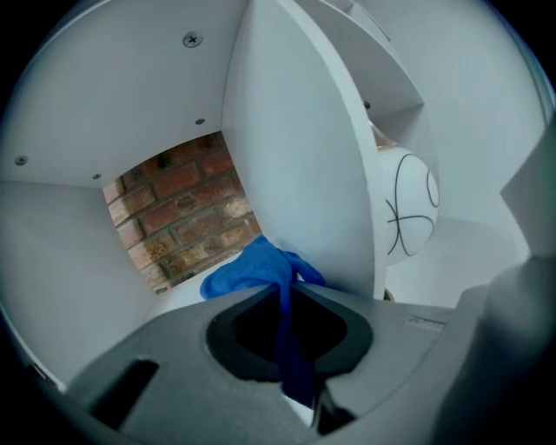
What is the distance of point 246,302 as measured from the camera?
75 millimetres

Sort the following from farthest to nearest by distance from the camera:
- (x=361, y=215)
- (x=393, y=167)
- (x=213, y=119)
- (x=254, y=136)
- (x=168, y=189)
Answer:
1. (x=168, y=189)
2. (x=213, y=119)
3. (x=254, y=136)
4. (x=393, y=167)
5. (x=361, y=215)

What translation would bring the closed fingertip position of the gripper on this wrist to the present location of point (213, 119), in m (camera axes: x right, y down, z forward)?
(-0.112, -0.210, 0.048)

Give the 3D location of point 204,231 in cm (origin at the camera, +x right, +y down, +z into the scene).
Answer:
(-18.4, 2.4, 28.9)

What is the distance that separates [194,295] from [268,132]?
0.768 ft

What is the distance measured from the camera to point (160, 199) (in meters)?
0.234

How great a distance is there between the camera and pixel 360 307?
0.062 meters

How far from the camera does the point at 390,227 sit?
84mm

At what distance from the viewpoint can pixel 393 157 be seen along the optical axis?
8.2cm

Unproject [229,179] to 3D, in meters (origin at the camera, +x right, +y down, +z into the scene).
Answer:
(-0.124, -0.102, 0.298)

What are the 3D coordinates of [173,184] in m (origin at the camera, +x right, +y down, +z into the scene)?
(-0.244, -0.084, 0.243)

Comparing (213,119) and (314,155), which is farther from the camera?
(213,119)

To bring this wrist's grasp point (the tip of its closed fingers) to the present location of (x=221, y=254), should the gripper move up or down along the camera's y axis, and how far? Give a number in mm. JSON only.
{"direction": "down", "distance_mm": 30}

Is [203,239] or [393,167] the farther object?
[203,239]

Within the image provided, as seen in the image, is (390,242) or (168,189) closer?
(390,242)

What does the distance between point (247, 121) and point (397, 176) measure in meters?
0.137

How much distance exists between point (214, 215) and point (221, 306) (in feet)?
0.877

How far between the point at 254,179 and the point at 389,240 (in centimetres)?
15.6

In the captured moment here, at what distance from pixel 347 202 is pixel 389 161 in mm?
72

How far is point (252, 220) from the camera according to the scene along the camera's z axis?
0.337m

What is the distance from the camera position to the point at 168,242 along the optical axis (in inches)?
10.01

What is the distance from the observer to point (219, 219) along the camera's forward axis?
0.988 ft

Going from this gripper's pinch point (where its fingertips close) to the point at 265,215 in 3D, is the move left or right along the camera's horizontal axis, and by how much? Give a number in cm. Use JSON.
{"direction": "left", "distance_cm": 3.1}

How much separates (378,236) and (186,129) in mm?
259

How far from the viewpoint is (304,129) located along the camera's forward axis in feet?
0.193

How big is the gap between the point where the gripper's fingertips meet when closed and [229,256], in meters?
0.260

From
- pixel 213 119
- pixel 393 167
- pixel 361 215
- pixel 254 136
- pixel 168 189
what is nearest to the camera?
pixel 361 215
